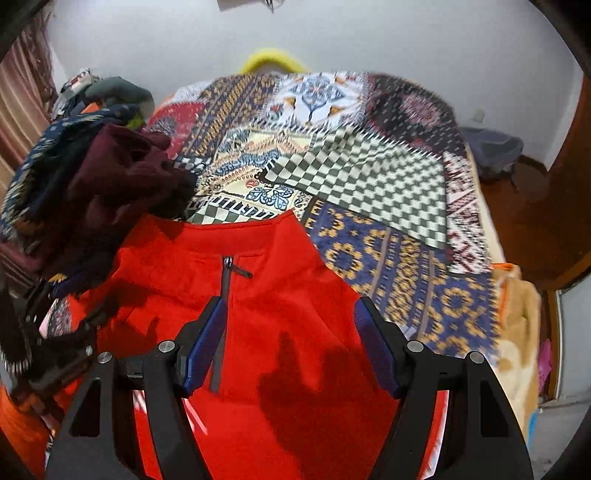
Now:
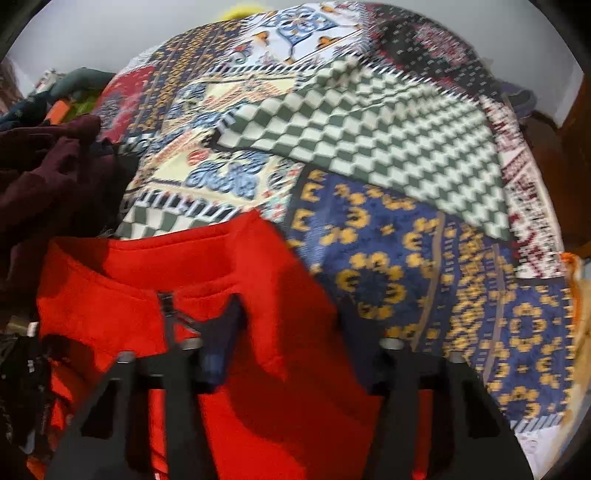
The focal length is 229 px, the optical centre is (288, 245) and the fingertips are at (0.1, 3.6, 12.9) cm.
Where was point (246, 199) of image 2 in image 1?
[281, 210]
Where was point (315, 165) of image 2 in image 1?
[318, 197]
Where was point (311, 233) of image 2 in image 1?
[313, 230]
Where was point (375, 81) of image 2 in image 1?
[364, 144]
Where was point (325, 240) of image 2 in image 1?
[320, 234]
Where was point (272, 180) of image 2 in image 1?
[296, 202]
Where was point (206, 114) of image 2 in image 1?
[248, 154]
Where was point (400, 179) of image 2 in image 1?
[367, 208]
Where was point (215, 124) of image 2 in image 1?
[263, 166]
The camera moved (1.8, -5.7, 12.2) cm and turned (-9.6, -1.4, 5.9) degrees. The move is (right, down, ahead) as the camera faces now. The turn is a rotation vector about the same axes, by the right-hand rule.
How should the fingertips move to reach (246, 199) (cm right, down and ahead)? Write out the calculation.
Match in image 1: (281, 210)
Lens distortion: small
With the camera's turn undone = (281, 210) rotated by (9.6, 1.4, -5.9) degrees = (281, 170)
Parallax in x = 281 − 246 = 35 px
Pixels from centre = 281 − 288 = -7 px
Depth = (focal length × move right − pixels from centre × move ahead) / parallax = (229 × 1.8 − (-7) × 12.2) / 35 = (412.2 − (-85.4)) / 35 = 497.6 / 35 = 14.2 cm
Right of the camera = (x − centre x) × depth / focal length = (246 − 288) × 14.2 / 229 = -2.6 cm
Down from the camera = (y − centre y) × depth / focal length = (199 − 245) × 14.2 / 229 = -2.9 cm
From the fingertips = (right, down, depth) − fingertips = (-2.6, -2.9, 14.2) − (0.1, 3.6, 12.9) = (-2.7, -6.5, 1.3) cm
If I closed now, would that point be between the fingertips? no
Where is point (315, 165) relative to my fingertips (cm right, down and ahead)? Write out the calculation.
Match in image 1: (318, 197)
Lens distortion: too large to triangulate
Estimated depth ≈ 15.0 cm
Right of the camera ≈ 1.9 cm
Down from the camera ≈ -5.5 cm
From the fingertips = (right, down, depth) − fingertips = (1.9, -5.5, 15.0) − (0.1, 3.6, 12.9) = (1.8, -9.1, 2.1) cm
If I closed now, would that point be between the fingertips? no
